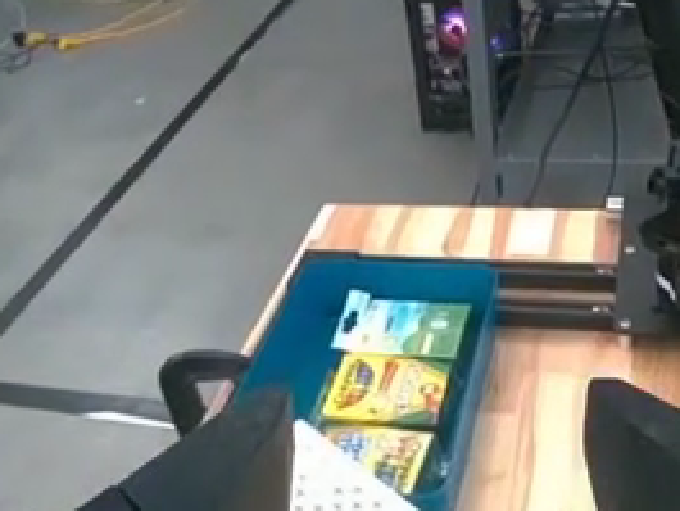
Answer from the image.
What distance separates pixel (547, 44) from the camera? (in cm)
about 279.1 cm

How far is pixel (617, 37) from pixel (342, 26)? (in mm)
about 1327 mm

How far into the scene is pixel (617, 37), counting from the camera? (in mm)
about 2818 mm

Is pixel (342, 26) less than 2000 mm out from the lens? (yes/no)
no

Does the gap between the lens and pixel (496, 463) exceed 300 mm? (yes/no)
yes

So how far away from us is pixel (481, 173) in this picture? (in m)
about 2.220 m

